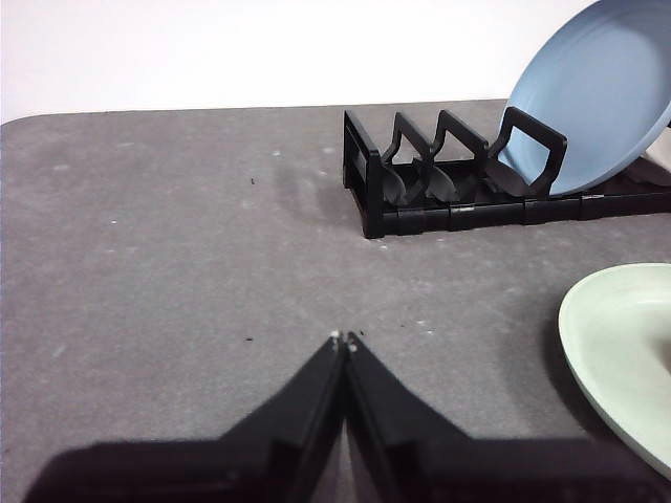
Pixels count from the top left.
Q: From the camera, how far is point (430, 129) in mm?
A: ~661 mm.
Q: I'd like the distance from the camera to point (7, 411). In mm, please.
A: ~253 mm.
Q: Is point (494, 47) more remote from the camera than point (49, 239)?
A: Yes.
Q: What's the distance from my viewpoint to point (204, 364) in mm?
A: ~283 mm.
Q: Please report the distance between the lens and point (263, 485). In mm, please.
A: ~51 mm.
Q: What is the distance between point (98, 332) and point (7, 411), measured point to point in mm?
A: ~66 mm.
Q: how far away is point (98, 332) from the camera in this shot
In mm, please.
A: ~305 mm.
